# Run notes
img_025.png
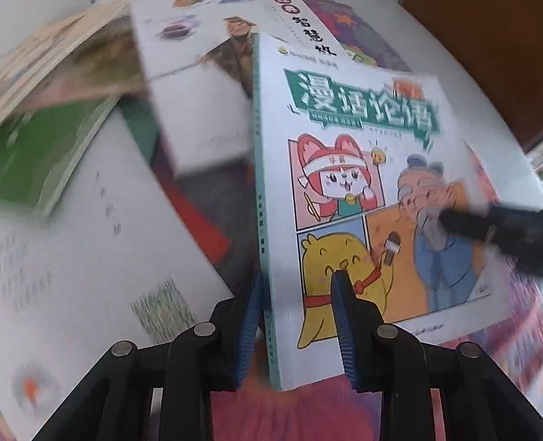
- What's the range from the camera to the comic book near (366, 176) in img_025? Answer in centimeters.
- 15.7 centimetres
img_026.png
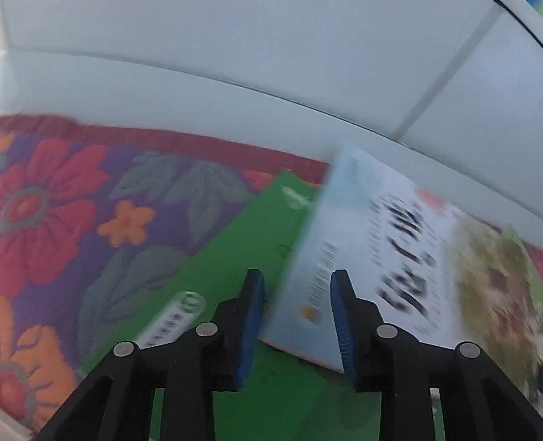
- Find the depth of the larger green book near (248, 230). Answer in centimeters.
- 14.5 centimetres
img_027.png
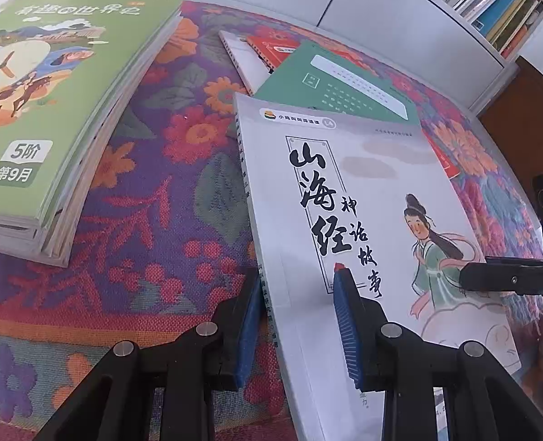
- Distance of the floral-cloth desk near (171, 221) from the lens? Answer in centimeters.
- 12.2 centimetres
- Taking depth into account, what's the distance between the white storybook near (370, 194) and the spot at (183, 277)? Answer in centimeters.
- 11.7 centimetres
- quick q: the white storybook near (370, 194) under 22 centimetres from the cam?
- Yes
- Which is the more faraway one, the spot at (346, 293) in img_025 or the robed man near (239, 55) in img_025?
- The robed man near (239, 55) in img_025
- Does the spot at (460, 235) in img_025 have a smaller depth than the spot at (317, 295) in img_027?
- No
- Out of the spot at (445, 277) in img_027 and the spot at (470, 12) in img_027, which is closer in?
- The spot at (445, 277) in img_027
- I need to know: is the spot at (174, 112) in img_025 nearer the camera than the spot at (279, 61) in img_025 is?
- Yes
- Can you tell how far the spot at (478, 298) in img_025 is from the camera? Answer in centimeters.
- 14.8 centimetres
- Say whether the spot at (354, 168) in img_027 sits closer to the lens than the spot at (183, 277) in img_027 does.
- No
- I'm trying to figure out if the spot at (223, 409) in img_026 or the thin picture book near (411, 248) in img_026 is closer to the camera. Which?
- The spot at (223, 409) in img_026
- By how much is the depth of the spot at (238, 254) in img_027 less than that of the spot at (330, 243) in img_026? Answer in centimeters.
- 2.7 centimetres
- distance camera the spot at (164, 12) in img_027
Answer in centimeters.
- 14.5 centimetres
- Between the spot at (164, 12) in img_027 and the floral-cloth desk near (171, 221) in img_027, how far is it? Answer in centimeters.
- 15.0 centimetres
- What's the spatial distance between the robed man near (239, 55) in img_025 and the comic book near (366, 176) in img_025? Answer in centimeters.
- 12.1 centimetres
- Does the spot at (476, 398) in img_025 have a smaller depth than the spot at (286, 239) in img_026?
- Yes
